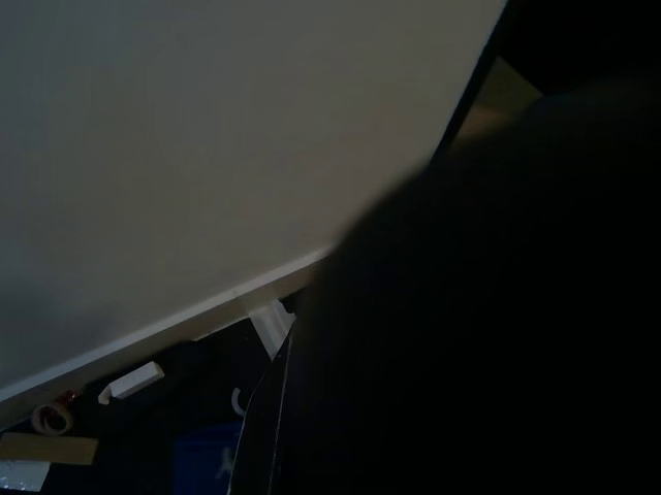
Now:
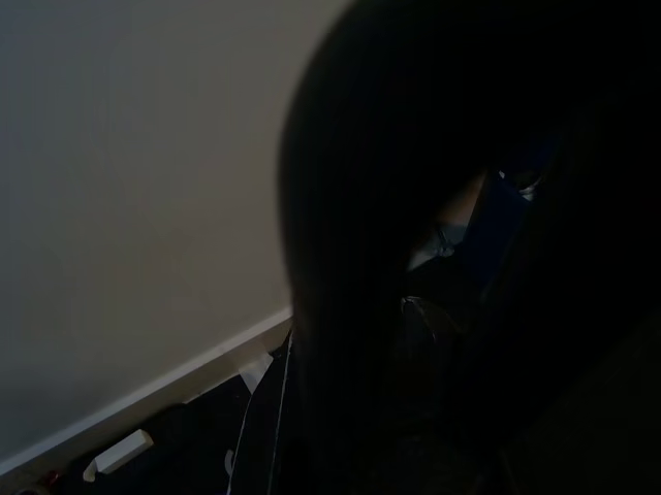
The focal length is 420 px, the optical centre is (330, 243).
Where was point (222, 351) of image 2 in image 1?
[234, 294]
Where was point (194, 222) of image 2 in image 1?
[215, 163]
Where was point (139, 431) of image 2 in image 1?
[152, 363]
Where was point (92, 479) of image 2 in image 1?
[106, 402]
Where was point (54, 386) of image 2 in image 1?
[70, 315]
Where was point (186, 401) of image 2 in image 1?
[196, 339]
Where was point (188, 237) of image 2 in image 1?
[208, 179]
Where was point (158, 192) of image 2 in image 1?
[180, 129]
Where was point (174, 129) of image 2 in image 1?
[200, 62]
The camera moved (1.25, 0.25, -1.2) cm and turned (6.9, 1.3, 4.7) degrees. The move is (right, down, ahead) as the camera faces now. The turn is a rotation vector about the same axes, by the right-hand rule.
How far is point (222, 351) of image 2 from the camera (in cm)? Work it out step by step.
Match in image 1: (234, 294)
Lens distortion: small
Corrected for the turn = (234, 294) rotated by (-6.9, -1.3, -4.7) degrees = (228, 355)
Shift in x = 228 − 222 = 6 px, too small to triangulate
Estimated depth ≈ 63.8 cm
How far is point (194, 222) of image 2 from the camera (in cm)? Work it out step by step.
Match in image 1: (215, 163)
Lens distortion: small
Corrected for the turn = (215, 163) rotated by (-6.9, -1.3, -4.7) degrees = (202, 224)
Shift in x = 202 − 194 = 8 px, too small to triangulate
Estimated depth ≈ 45.5 cm
